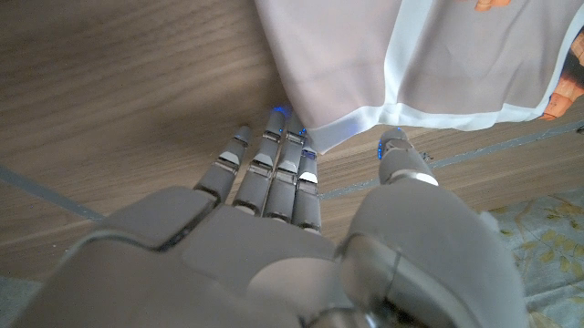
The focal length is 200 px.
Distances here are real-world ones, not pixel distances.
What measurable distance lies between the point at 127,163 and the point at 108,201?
7.0 centimetres

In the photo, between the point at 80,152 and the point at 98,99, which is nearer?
the point at 98,99

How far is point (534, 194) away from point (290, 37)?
26.05 inches

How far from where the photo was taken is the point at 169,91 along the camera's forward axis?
153 millimetres

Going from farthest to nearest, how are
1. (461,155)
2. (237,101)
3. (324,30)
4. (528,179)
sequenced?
1. (528,179)
2. (461,155)
3. (237,101)
4. (324,30)

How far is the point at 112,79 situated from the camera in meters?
0.140

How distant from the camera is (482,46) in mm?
135

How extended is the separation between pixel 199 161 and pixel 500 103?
0.274 meters

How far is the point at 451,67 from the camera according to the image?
14.1cm

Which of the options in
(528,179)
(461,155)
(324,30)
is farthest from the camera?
(528,179)

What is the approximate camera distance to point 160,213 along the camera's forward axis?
0.210ft

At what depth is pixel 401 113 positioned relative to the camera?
0.170 m

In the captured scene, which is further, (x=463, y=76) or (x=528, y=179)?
(x=528, y=179)

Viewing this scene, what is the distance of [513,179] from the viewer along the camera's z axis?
380 mm

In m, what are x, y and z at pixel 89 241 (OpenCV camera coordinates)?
(-0.053, 0.017, 0.053)

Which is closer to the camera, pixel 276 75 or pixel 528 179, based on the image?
pixel 276 75

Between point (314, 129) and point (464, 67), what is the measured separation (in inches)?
4.39

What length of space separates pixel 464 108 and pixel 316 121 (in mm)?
124

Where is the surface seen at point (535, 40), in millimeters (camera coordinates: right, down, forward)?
(170, -86, 144)

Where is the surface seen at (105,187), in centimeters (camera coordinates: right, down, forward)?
(-19.8, 1.6, 21.1)

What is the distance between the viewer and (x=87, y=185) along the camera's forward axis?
8.07 inches

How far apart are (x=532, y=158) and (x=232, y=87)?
18.69 inches

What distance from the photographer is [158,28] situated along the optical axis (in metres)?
0.125
